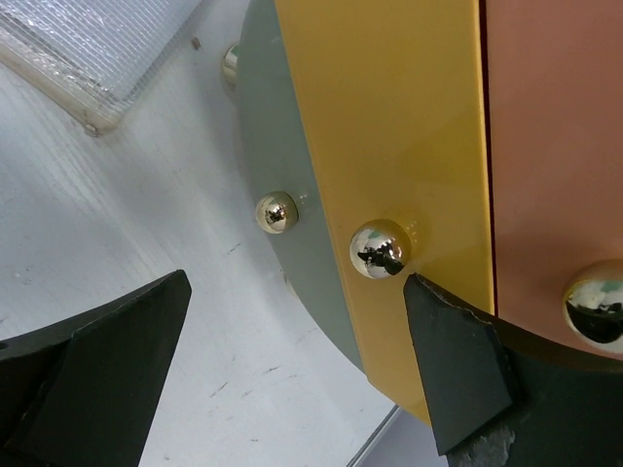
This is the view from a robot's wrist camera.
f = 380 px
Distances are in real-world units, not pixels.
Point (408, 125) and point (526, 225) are four centimetres apart.
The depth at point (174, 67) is twenty-one centimetres.
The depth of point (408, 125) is twelve centimetres.
